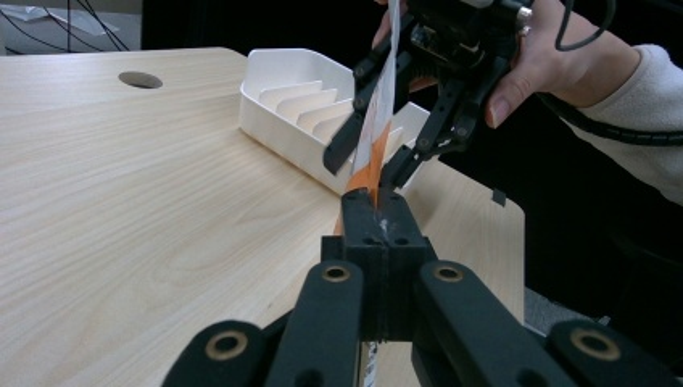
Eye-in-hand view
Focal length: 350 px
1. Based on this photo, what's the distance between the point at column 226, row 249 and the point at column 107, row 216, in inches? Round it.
My estimate is 4 inches.
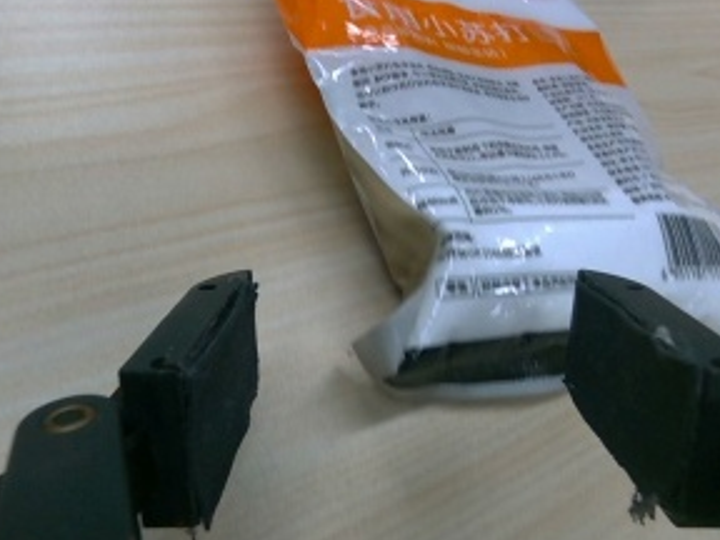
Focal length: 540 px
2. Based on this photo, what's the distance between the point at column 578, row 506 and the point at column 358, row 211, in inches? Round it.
My estimate is 4 inches.
